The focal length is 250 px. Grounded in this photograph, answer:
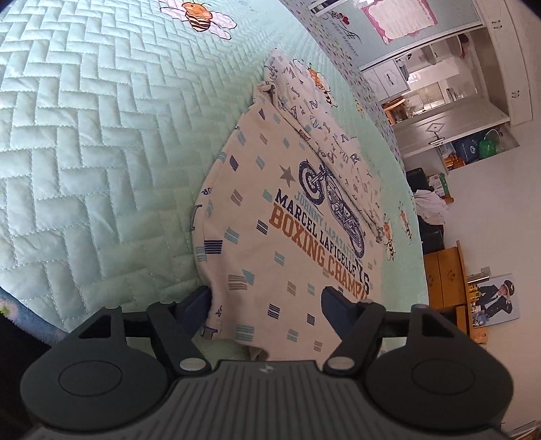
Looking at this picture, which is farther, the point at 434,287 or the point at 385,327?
the point at 434,287

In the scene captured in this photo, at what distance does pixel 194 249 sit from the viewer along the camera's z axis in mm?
157

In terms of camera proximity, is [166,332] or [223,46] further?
[223,46]

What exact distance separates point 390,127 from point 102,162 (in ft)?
5.69

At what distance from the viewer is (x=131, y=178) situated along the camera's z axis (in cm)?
13.4

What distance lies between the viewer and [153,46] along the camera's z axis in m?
0.17

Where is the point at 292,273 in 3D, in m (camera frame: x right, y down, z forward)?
(0.024, 0.039, 0.225)

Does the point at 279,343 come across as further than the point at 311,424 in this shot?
Yes

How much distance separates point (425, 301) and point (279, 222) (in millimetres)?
846

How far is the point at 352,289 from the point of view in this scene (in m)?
0.31

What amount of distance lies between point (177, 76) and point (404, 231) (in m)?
0.80

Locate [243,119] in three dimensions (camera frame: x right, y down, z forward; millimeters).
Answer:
(-22, -108, 230)

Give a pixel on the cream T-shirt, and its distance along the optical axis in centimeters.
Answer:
(271, 217), 22.6 centimeters

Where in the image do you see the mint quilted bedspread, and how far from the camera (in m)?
(85, 142), 0.112 m

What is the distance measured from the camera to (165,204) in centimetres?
14.9

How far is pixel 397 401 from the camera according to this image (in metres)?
0.04

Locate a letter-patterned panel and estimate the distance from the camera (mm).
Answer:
(338, 146), 419 mm

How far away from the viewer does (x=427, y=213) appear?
73.24 inches

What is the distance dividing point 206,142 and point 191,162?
0.03 metres

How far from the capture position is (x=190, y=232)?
0.16 meters
